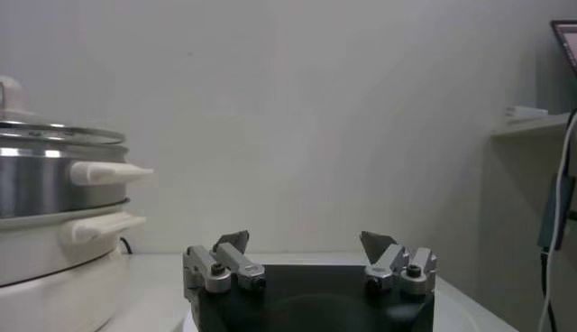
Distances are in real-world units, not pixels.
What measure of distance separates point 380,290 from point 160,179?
2.096 ft

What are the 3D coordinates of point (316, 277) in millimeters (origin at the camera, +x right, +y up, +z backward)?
(13, -58, -157)

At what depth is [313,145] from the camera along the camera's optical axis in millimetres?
698

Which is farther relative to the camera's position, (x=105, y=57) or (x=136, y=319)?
(x=105, y=57)

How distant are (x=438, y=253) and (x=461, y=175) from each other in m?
0.203

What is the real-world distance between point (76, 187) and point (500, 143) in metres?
0.874

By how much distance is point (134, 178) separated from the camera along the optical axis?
34.6 centimetres

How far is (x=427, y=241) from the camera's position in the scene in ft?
2.385

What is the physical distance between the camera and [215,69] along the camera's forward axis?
68.0cm

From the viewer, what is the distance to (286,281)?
6.02 inches

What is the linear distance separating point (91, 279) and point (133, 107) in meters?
0.460

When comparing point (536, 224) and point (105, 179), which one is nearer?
point (105, 179)

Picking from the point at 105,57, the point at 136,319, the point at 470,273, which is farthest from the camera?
the point at 470,273

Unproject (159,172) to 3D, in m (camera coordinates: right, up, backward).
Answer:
(-0.307, -0.013, -0.680)

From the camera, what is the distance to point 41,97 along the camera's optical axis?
2.196 ft

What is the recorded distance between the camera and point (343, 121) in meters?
0.702

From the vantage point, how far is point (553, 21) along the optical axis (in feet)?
2.412
